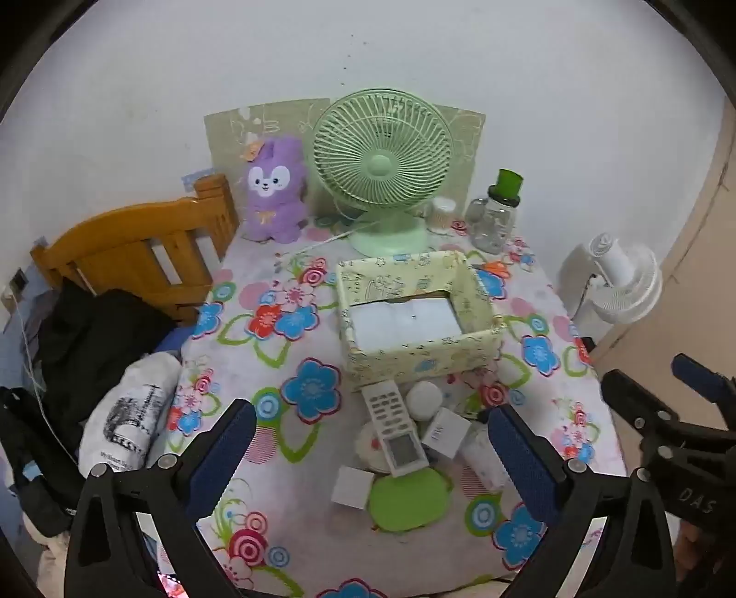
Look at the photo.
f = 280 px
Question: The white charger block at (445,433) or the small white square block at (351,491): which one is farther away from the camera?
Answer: the white charger block

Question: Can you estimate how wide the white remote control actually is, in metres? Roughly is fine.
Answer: 0.05 m

